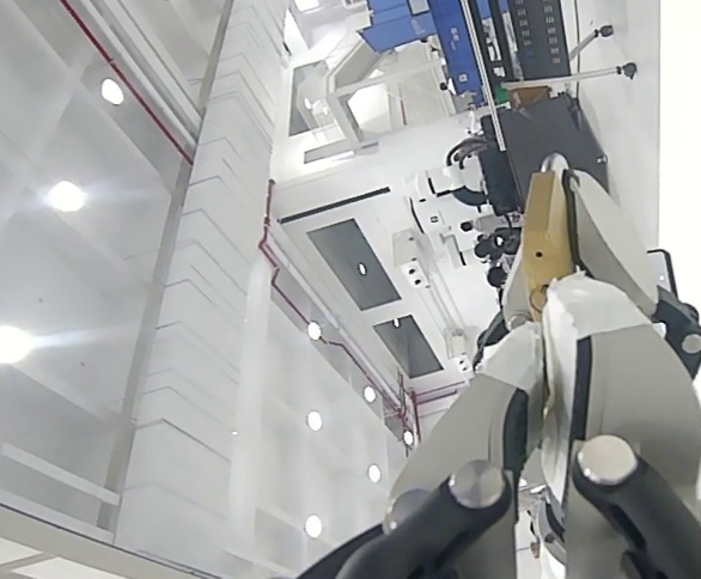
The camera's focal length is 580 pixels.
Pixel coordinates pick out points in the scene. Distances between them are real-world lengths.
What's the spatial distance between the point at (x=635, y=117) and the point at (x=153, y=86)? 3.62 m
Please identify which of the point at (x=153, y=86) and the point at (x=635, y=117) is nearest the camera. The point at (x=635, y=117)
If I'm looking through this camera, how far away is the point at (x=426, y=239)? 5.72 m
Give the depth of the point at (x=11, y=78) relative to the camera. 3.99 m
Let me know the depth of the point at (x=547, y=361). 0.11 m
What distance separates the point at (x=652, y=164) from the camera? 2.67 m
